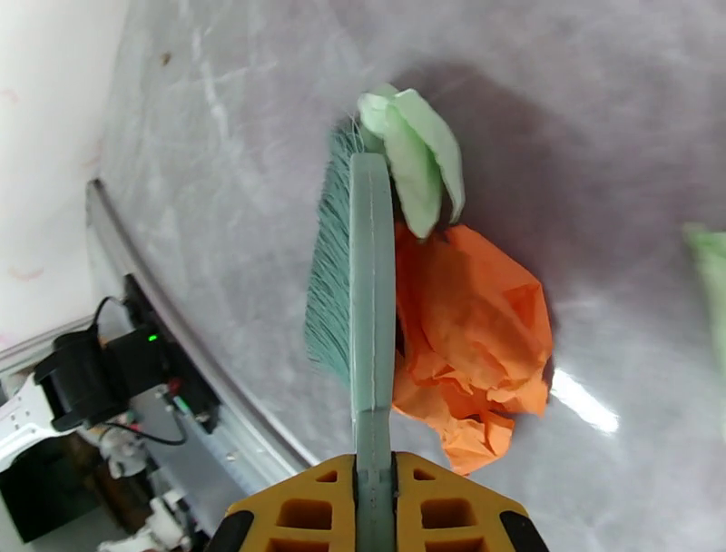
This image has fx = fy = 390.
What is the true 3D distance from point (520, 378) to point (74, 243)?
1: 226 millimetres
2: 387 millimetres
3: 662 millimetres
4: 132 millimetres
3
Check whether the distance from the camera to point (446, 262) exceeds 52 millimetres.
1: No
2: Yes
2
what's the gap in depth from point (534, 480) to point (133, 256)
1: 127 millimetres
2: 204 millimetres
2
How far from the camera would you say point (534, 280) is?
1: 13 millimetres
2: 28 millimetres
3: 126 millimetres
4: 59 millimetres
3
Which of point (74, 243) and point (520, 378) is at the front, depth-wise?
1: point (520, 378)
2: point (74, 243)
1
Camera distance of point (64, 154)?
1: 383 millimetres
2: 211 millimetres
1
